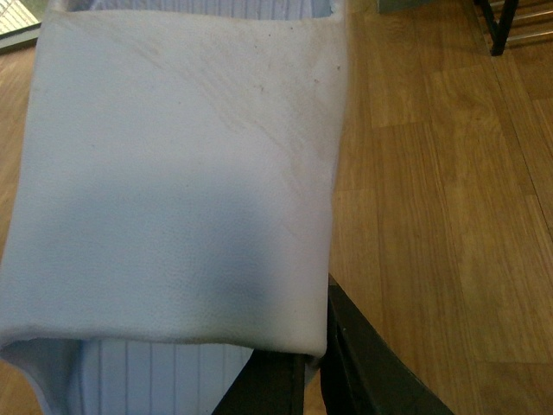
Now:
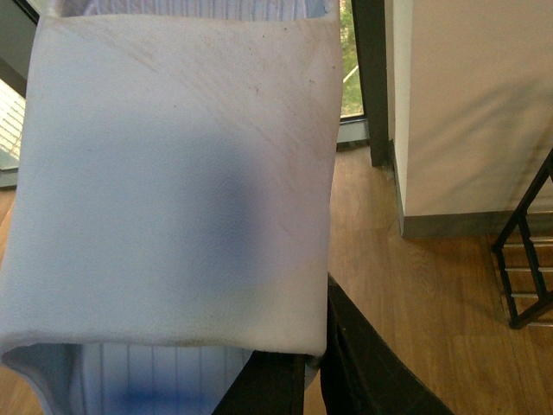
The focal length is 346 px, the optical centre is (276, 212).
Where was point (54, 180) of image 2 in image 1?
moved
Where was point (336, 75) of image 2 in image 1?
moved
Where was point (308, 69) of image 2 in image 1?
moved
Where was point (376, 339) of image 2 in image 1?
on the gripper
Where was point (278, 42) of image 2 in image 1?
moved
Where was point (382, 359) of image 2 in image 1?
on the gripper
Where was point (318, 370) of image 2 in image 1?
on the gripper
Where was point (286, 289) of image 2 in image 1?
moved
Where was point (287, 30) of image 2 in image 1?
moved
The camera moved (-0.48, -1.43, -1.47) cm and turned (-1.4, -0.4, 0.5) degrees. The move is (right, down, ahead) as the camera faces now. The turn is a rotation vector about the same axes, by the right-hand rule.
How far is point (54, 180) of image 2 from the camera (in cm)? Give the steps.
Same point in image 1: it moved, so can't triangulate
Depth ~ 6.8 cm
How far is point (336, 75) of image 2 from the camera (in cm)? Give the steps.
Same point in image 1: it moved, so can't triangulate
Depth ~ 7.8 cm
